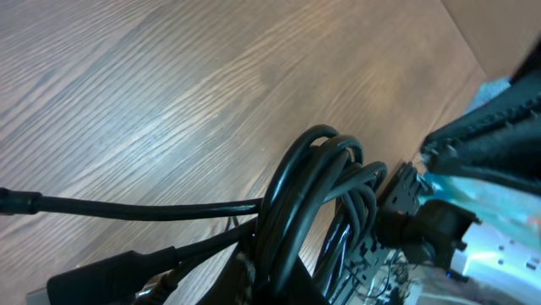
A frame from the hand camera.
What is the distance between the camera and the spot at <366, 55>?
0.556m
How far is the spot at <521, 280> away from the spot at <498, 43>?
0.614m
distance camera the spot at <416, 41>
0.623m
